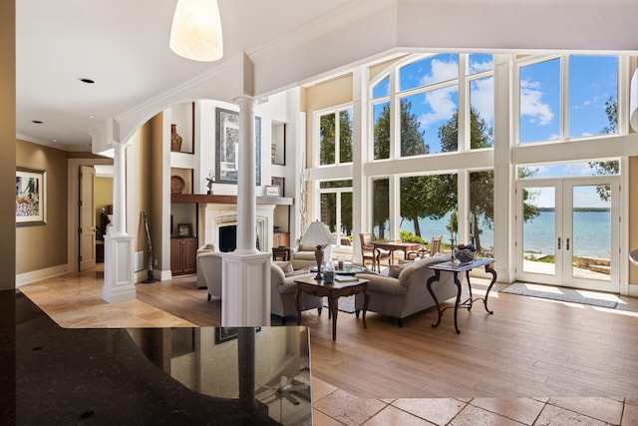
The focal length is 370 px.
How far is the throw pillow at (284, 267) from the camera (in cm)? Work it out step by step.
Endpoints: (272, 264), (292, 264)
Actual span ~ 27.7 cm
Span in the image = 292 - 272 = 20 px
Distance from the camera = focal length * actual span / span in the image = 370 * 27.7 / 20 = 512.5 cm
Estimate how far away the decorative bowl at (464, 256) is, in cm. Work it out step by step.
Endpoints: (454, 255), (475, 255)
Actual span ~ 26.9 cm
Span in the image = 475 - 454 = 21 px
Distance from the camera = focal length * actual span / span in the image = 370 * 26.9 / 21 = 474.0 cm
